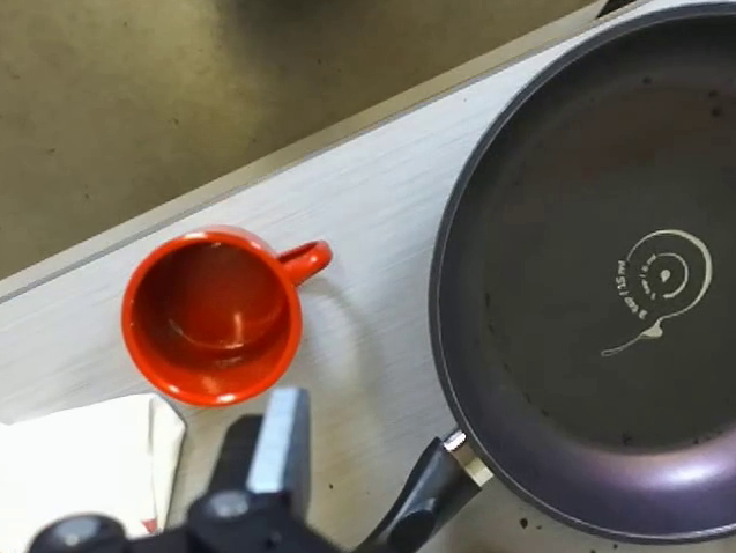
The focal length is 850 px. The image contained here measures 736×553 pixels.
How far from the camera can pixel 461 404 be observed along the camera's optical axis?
48.1cm

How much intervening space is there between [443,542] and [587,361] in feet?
0.504

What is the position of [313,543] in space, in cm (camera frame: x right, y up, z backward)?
(-0.7, -3.4, -10.5)

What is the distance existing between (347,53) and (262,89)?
156 mm

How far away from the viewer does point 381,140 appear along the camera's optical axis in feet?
1.711

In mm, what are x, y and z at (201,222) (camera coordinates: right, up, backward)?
(-102, 33, -523)

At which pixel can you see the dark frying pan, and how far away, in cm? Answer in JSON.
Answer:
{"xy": [678, 255], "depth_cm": 54.4}

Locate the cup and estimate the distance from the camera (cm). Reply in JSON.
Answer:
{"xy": [213, 315], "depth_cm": 52.4}

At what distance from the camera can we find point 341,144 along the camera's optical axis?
522 mm

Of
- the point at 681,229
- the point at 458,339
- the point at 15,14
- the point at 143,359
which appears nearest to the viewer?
the point at 143,359

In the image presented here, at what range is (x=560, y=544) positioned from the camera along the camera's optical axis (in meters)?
0.562

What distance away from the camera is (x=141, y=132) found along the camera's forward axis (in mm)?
1462

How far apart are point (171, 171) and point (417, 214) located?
3.373 feet

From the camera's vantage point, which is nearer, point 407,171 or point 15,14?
point 407,171

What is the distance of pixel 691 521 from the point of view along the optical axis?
533mm

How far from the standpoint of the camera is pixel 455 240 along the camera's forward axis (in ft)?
1.597

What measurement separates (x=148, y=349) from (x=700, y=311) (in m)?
0.348

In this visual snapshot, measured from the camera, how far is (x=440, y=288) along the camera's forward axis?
1.563ft

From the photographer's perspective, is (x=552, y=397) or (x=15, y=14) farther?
(x=15, y=14)
